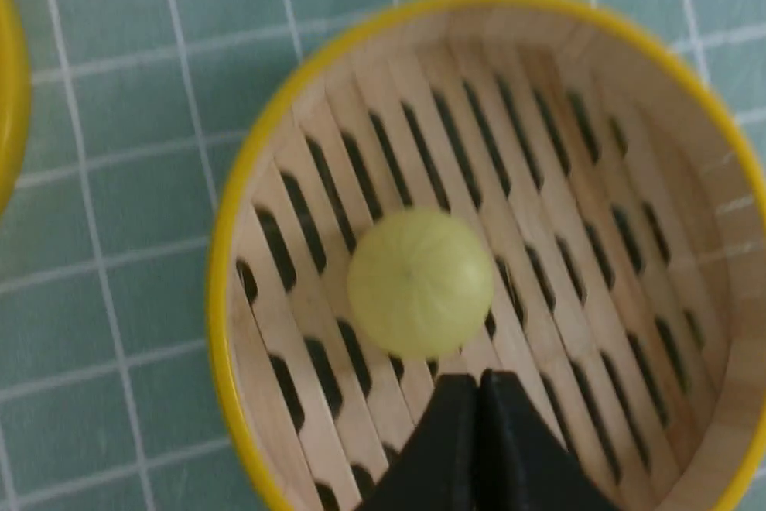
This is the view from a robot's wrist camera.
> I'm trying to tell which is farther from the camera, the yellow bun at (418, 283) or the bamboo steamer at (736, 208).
the bamboo steamer
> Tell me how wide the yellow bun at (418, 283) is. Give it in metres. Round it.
0.06 metres
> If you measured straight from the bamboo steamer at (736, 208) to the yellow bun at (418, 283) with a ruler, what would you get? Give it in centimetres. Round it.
14 centimetres
